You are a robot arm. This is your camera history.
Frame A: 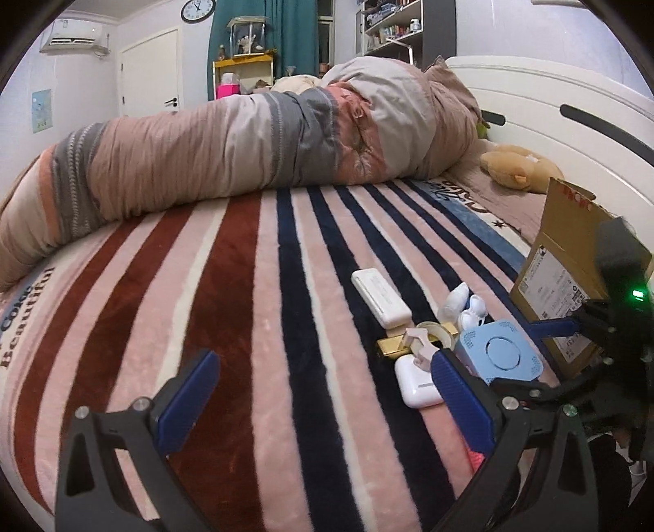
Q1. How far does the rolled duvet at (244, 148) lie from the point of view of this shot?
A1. 437 mm

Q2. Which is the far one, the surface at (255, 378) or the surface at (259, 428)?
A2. the surface at (255, 378)

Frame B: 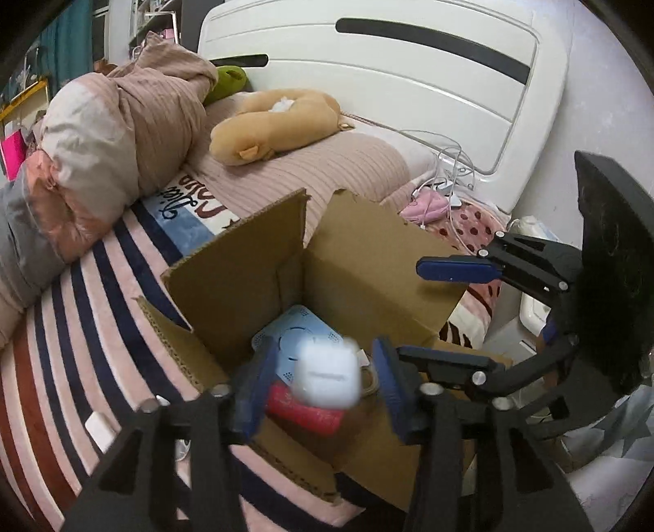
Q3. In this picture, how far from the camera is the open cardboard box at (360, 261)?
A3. 223 mm

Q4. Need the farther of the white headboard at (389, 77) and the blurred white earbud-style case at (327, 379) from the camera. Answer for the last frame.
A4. the white headboard

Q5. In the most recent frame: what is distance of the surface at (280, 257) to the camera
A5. 222 mm

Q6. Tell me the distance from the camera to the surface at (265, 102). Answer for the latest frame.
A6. 502 mm

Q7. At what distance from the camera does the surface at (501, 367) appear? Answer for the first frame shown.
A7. 174 mm

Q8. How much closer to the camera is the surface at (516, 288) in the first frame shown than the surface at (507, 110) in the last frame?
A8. 89 mm

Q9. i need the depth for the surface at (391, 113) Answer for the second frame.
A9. 540 mm

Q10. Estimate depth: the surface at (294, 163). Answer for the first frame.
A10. 500 mm

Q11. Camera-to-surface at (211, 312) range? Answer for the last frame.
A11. 187 mm

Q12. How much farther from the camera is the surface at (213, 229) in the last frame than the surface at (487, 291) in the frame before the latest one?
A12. 121 mm

